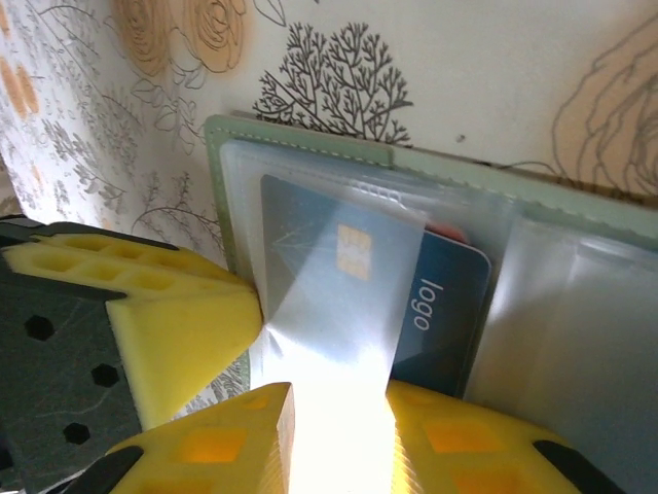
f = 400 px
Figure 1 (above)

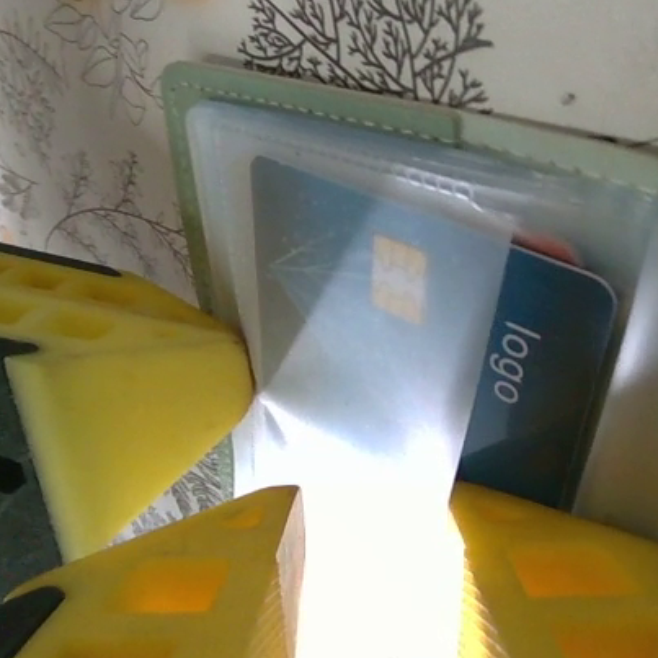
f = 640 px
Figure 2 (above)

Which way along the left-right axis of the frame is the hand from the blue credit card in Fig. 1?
Left.
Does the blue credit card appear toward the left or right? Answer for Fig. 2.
Right.
